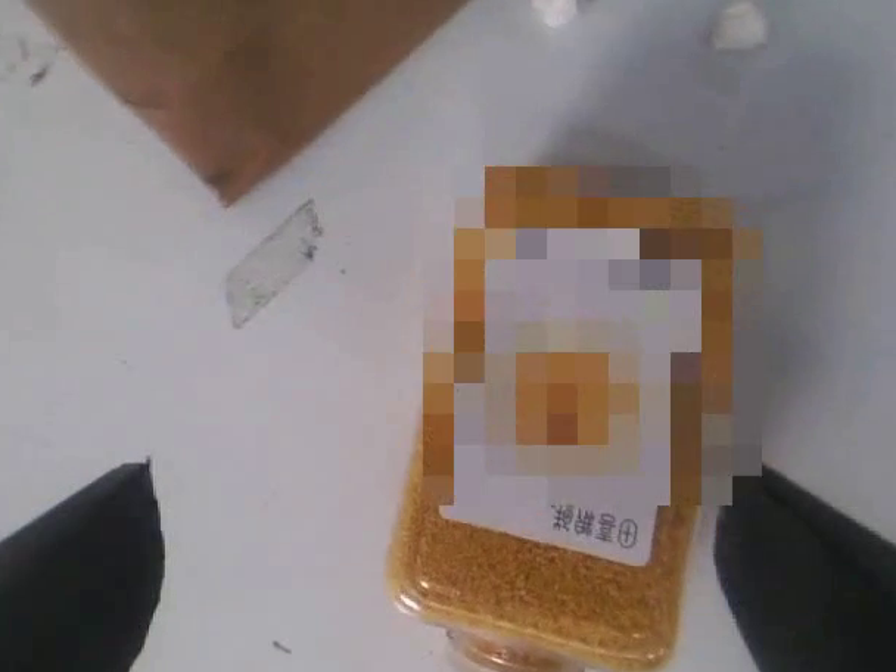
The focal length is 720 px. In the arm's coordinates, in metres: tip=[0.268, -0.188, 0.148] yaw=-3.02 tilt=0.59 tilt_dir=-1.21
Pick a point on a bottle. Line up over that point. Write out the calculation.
Bottle: pixel (566, 444)
Where the gripper would land: (482, 499)
Gap right in the picture ~ 0.023 m
Gap up in the picture ~ 0.015 m
Picture right, in the arm's axes = (cos(yaw), sin(yaw)) = (cos(-3.02), sin(-3.02)) = (-0.993, -0.121)
Picture up, in the arm's axes = (-sin(yaw), cos(yaw)) = (0.121, -0.993)
Move = gap right * picture right + gap up * picture up = 0.023 * (-0.993, -0.121) + 0.015 * (0.121, -0.993) = (-0.021, -0.018) m
Target = tip + move = (0.268, -0.188) + (-0.021, -0.018) = (0.247, -0.206) m
Distance to move = sqrt((-0.021)**2 + (-0.018)**2) = 0.028 m
Already lined up (within 0.02 m)? 0.028 >= 0.02, so no
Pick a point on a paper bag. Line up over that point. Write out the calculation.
Paper bag: pixel (243, 75)
Where the gripper would land: (482, 499)
Gap right in the picture ~ -0.076 m
Gap up in the picture ~ 0.134 m
Picture right, in the arm's axes = (cos(yaw), sin(yaw)) = (cos(-3.02), sin(-3.02)) = (-0.993, -0.121)
Picture up, in the arm's axes = (-sin(yaw), cos(yaw)) = (0.121, -0.993)
Move = gap right * picture right + gap up * picture up = -0.076 * (-0.993, -0.121) + 0.134 * (0.121, -0.993) = (0.092, -0.124) m
Target = tip + move = (0.268, -0.188) + (0.092, -0.124) = (0.360, -0.312) m
Distance to move = sqrt(0.092**2 + (-0.124)**2) = 0.154 m
Already lined up (within 0.02 m)? 0.154 >= 0.02, so no
